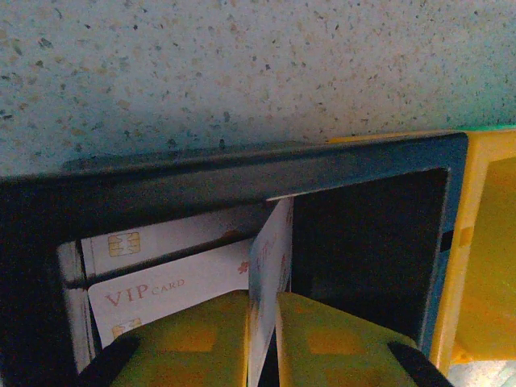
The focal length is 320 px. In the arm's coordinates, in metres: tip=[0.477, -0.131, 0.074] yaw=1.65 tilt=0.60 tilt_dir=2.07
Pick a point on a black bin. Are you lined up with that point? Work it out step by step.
Black bin: at (242, 166)
Where the gripper would land if lowered straight down: (198, 246)
Error right in the picture ≈ -0.015 m, ignoring height (the point only appears right of the landing spot because of the viewpoint)
Error up in the picture ≈ 0.046 m
Picture right, in the arm's axes = (cos(yaw), sin(yaw)) = (cos(1.65), sin(1.65)) = (-0.079, 0.997)
Picture up, in the arm's axes = (-sin(yaw), cos(yaw)) = (-0.997, -0.079)
Move = error right × picture right + error up × picture up = -0.015 × (-0.079, 0.997) + 0.046 × (-0.997, -0.079) = (-0.045, -0.019) m
Goal = tip + move = (0.477, -0.131) + (-0.045, -0.019) = (0.432, -0.150) m
Distance to move = √((-0.045)² + (-0.019)²) = 0.049 m
Lined up (within 0.02 m)? 0.049 ≥ 0.02, so no
